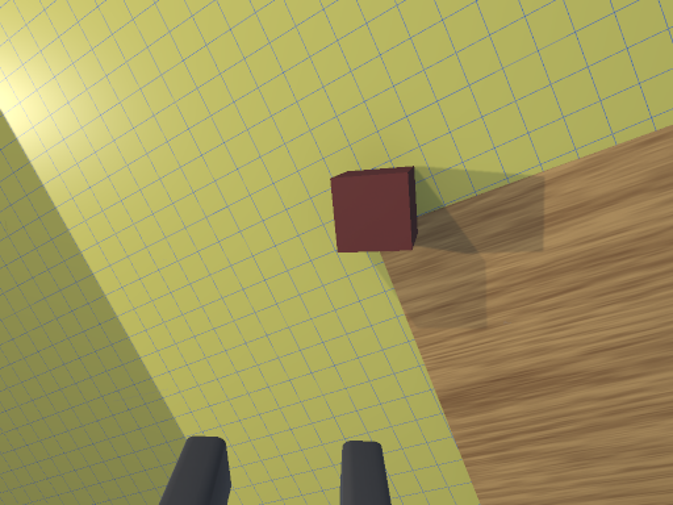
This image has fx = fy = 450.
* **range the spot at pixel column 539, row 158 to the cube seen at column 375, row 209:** 79 millimetres
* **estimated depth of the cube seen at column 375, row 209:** 190 millimetres
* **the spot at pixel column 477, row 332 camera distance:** 227 millimetres
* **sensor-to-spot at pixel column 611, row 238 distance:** 201 millimetres
